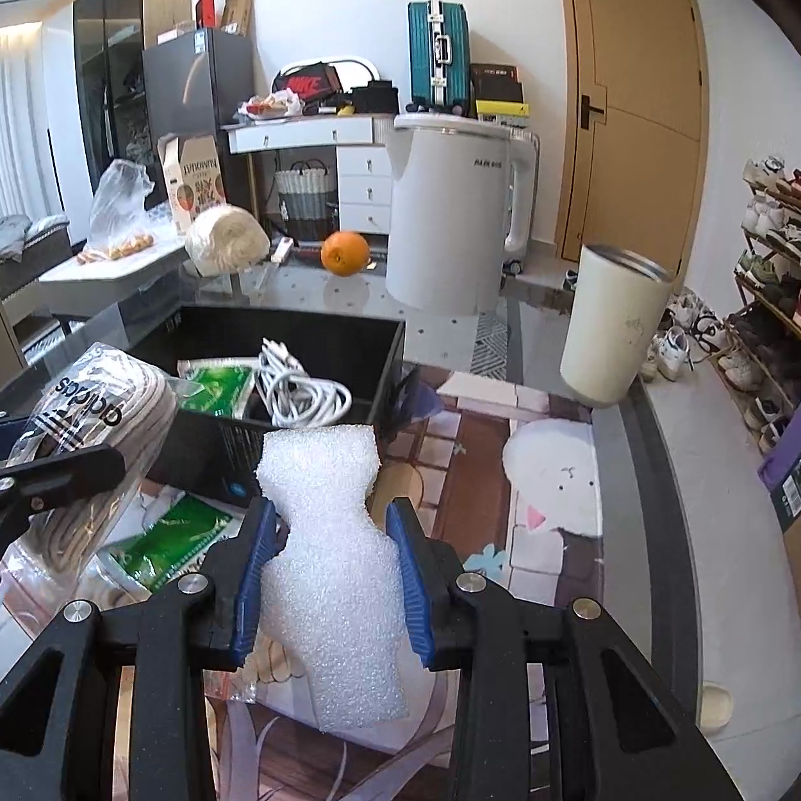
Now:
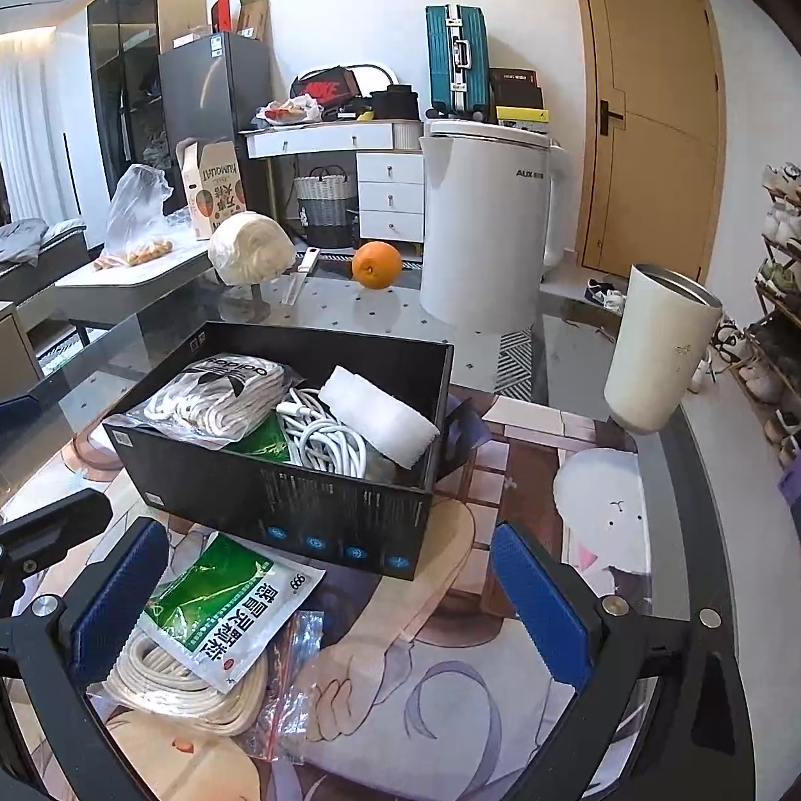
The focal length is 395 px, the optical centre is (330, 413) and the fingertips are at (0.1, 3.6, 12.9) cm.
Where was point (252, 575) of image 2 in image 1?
[212, 527]
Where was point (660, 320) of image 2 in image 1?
[611, 295]
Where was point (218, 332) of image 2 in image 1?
[192, 314]
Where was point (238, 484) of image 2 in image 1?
[202, 443]
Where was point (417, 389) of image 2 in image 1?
[370, 361]
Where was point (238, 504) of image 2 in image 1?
[202, 464]
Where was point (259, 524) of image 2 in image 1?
[222, 482]
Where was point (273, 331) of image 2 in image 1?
[241, 312]
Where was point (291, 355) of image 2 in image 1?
[256, 331]
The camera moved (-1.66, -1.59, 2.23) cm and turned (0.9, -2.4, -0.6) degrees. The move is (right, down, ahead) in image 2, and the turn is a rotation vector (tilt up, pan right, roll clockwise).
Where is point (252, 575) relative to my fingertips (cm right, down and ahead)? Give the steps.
Match in image 1: (212, 527)
Lens distortion: too large to triangulate
Estimated depth ≈ 18.7 cm
Right of the camera ≈ -4.0 cm
Down from the camera ≈ 8.3 cm
From the fingertips = (right, down, depth) - fingertips = (-4.0, 8.3, 18.7) - (0.1, 3.6, 12.9) = (-4.1, 4.7, 5.8) cm
Between the fingers? no
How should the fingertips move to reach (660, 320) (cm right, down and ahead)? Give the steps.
Match in image 1: (611, 295)
Lens distortion: too large to triangulate
Estimated depth ≈ 20.0 cm
Right of the camera ≈ 23.5 cm
Down from the camera ≈ -6.6 cm
From the fingertips = (right, down, depth) - fingertips = (23.5, -6.6, 20.0) - (0.1, 3.6, 12.9) = (23.4, -10.2, 7.1) cm
Between the fingers? no
